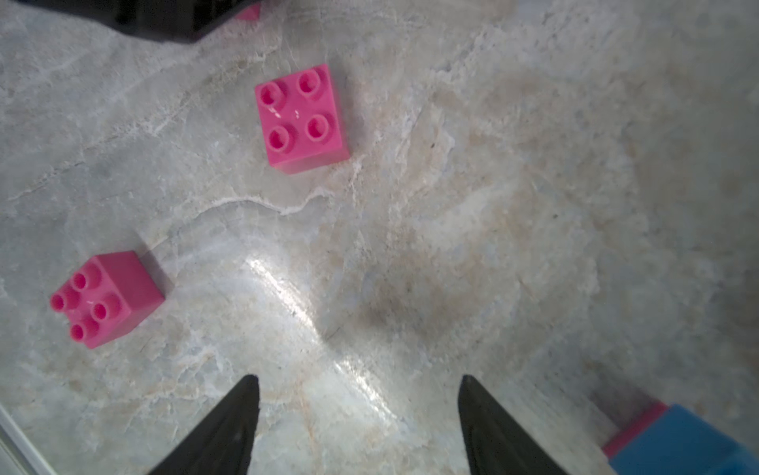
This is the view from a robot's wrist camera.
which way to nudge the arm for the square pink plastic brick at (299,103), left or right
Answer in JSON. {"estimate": "left"}
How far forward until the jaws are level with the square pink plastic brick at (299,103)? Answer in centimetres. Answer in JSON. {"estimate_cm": 5.5}
